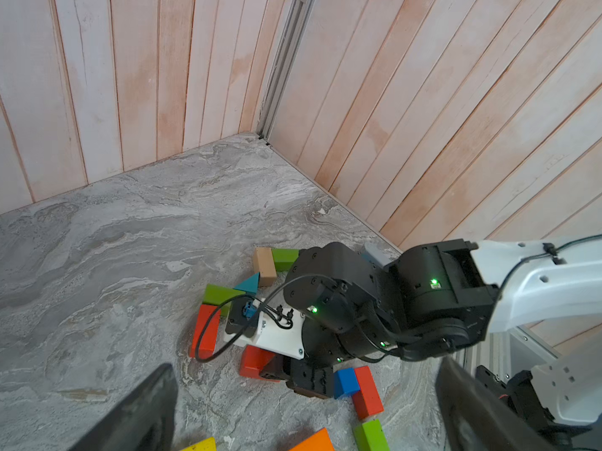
Operator: What's the planar correction from the current tool axis to the red block at <368, 405>? Use metres. Answer in a sentence.
Robot: To aim the arm at the red block at <368, 405>, jog it 0.091 m to the right and 0.333 m down.
Operator: From the jaws, how far left or right is the green block at <368, 433>? Use metres. Answer in a sentence.
Robot: The left-right offset of the green block at <368, 433> with respect to the end effector is 0.085 m to the right.
Operator: Under 0.8 m from my fingertips to the grey-blue slab at <56, 294>?
Robot: yes
